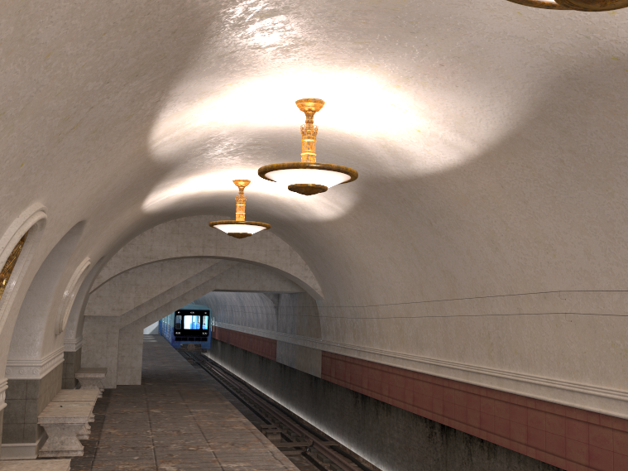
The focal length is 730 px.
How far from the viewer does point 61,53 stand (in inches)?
136

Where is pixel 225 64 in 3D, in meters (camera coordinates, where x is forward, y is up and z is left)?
(5.67, 1.32, 0.68)

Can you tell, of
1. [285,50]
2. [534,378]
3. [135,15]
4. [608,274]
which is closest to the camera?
[135,15]

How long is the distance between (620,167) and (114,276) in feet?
42.3

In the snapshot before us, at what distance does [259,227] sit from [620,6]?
9336 millimetres

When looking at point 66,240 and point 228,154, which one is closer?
point 66,240

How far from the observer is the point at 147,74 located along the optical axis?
490 centimetres

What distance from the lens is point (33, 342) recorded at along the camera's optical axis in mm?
9412

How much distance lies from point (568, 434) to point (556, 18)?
185 inches

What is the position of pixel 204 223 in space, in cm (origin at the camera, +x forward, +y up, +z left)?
(1661, 26, 246)

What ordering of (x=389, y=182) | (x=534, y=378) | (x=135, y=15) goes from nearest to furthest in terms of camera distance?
(x=135, y=15) < (x=534, y=378) < (x=389, y=182)

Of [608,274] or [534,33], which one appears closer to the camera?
[534,33]

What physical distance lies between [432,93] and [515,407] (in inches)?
166

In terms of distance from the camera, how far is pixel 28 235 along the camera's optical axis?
565 centimetres

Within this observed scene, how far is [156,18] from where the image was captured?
400 cm

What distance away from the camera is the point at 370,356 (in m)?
14.2

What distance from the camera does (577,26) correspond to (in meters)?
4.78

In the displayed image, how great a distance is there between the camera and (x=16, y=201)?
4.69 meters

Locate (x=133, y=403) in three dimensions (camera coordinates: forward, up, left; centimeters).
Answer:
(1474, -334, 358)

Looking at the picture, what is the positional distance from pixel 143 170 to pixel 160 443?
4184mm

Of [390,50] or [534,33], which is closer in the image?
[534,33]

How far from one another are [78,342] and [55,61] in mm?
13475

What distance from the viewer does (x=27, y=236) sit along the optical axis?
5.65m
